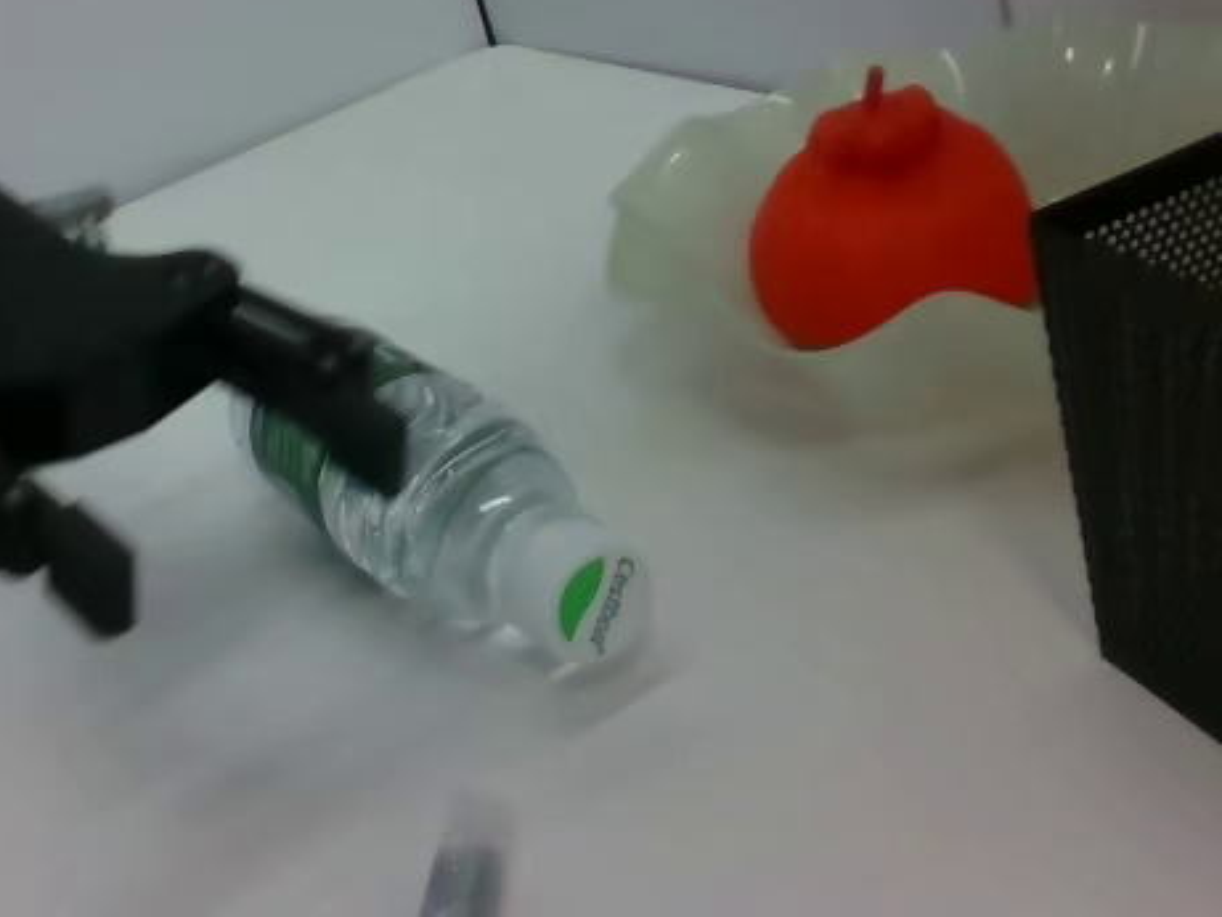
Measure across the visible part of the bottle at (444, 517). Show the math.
Physical span ~ 5.8 cm
Edge pixels: (390, 590), (519, 418)
Span in the image = sqrt((519 - 390)**2 + (590 - 418)**2) = 215 px
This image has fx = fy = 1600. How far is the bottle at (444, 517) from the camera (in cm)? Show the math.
Depth = focal length * physical span / span in the image = 1600 * 5.8 / 215 = 43.2 cm
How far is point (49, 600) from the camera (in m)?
0.52
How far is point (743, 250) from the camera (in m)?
0.54
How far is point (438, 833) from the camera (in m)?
0.37
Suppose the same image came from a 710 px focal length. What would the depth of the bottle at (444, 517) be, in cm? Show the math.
Depth = focal length * physical span / span in the image = 710 * 5.8 / 215 = 19.2 cm
